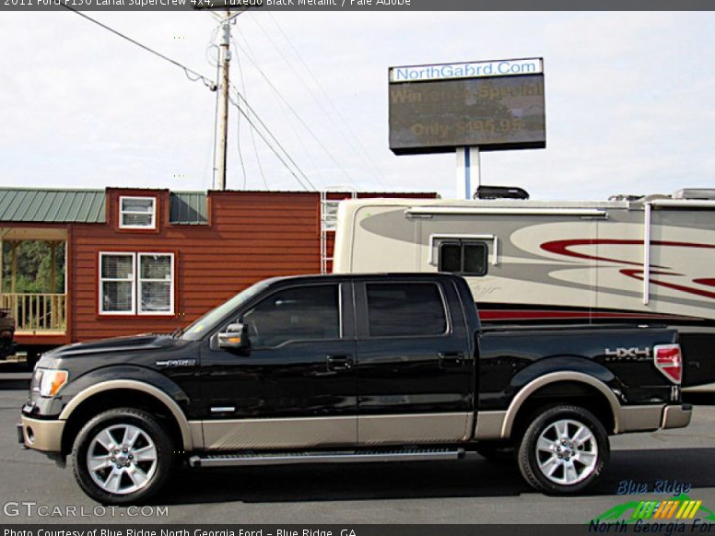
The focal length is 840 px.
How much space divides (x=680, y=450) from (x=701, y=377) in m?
3.47

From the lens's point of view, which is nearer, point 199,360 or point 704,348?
point 199,360

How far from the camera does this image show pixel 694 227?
1245cm

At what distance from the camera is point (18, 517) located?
6376 mm

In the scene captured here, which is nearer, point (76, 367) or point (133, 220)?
point (76, 367)

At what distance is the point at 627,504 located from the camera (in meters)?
6.80

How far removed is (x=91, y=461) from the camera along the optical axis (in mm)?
6543

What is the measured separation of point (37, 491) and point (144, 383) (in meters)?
1.62

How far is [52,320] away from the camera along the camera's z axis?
63.7 feet

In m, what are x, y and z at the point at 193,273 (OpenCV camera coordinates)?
(-3.71, 0.14, 19.08)

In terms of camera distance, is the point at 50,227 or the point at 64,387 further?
the point at 50,227

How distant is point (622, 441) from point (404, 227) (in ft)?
14.1

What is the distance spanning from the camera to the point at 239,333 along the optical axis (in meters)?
6.58

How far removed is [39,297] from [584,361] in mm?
16026

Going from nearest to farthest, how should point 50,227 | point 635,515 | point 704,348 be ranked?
point 635,515
point 704,348
point 50,227

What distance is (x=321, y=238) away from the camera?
19219mm

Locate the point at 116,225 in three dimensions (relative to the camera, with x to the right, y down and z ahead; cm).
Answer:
(-539, -96, 1891)

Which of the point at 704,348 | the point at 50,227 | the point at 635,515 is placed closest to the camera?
the point at 635,515

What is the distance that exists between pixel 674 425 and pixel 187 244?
13.7 metres

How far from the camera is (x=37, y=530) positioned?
599 cm

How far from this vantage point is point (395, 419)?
22.3ft

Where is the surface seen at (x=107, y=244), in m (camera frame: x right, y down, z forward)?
(-5.59, -0.53, 18.90)

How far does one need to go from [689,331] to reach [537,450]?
6.42m
